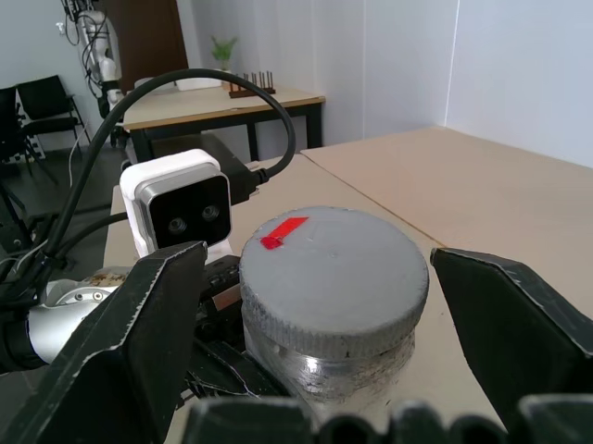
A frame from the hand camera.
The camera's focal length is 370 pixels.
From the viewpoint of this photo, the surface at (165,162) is 17.3 cm away.
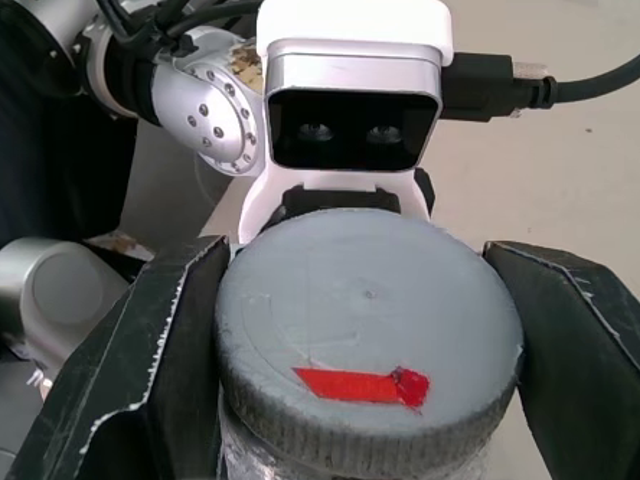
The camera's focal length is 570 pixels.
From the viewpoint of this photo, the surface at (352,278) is 8.9 cm away.
